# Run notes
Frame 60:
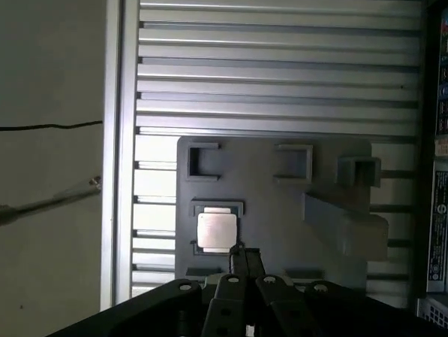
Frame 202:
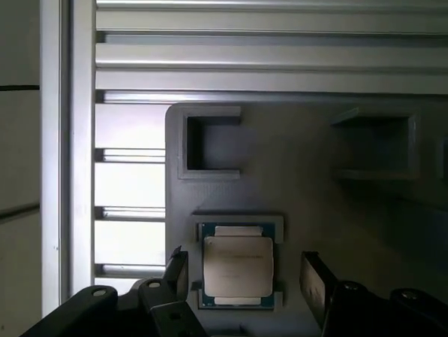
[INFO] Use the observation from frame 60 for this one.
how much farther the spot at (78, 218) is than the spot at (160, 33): 0.848 meters
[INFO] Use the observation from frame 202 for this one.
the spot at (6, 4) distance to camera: 1.024 meters
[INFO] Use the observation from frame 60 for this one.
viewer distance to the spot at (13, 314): 1.207 meters
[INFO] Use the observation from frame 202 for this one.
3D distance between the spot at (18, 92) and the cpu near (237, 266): 1.168 meters
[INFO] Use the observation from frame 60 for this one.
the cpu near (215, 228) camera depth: 0.318 meters
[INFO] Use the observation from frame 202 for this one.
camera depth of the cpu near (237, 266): 0.179 meters
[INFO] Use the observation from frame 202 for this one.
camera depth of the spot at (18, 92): 1.030 meters
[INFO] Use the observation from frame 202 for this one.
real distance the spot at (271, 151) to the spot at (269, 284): 0.083 meters
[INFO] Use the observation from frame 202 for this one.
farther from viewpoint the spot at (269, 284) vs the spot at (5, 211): the spot at (5, 211)
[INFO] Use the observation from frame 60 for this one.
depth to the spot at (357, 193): 0.332 meters
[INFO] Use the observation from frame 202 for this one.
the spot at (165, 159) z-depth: 0.195 meters
